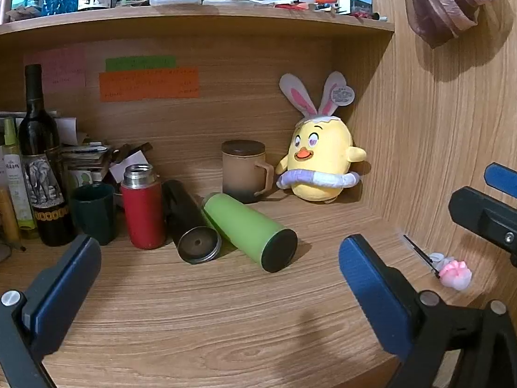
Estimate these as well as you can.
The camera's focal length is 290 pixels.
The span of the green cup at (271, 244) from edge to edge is 6 cm.
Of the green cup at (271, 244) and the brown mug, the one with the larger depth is the brown mug.
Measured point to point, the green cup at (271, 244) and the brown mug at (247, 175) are 22 cm apart.
